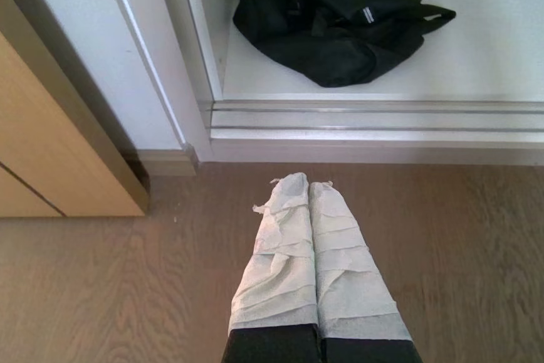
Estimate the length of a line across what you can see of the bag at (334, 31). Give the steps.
Physical size: about 38.8 cm
Endpoints: (239, 31), (434, 31)
Apparent size = 434 - 239 = 195 px
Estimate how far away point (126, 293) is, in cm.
70.0
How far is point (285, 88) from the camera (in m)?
0.782
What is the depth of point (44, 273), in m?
0.723
